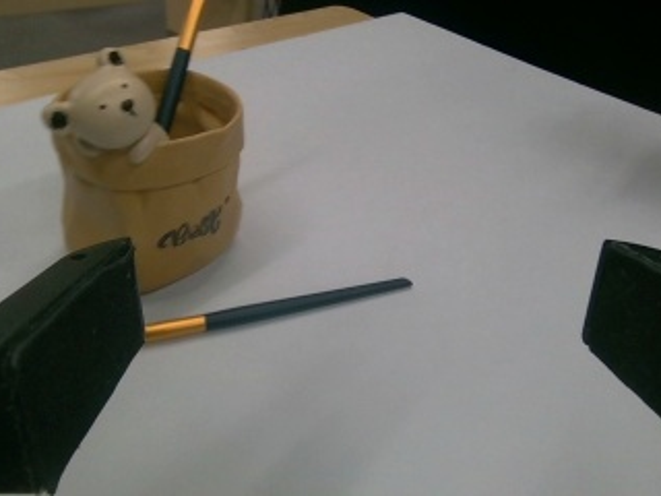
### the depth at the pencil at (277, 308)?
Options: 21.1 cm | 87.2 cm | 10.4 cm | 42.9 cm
21.1 cm

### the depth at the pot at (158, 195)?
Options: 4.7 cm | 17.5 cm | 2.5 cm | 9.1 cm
17.5 cm

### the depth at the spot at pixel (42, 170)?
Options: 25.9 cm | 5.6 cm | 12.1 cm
25.9 cm

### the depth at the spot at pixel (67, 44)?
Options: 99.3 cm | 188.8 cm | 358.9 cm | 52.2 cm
188.8 cm

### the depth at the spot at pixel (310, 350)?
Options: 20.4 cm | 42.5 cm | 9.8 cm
20.4 cm

